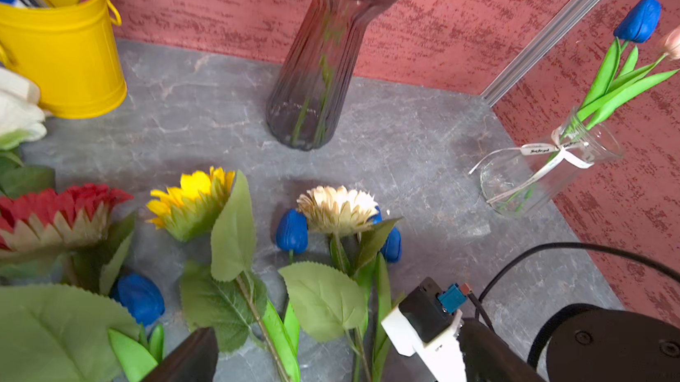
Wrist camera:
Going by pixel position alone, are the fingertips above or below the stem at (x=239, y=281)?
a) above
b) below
b
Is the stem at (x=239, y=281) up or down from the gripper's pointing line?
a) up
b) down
b
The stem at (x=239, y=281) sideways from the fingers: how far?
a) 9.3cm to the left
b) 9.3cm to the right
a
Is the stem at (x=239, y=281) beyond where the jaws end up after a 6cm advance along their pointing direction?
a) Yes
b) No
a
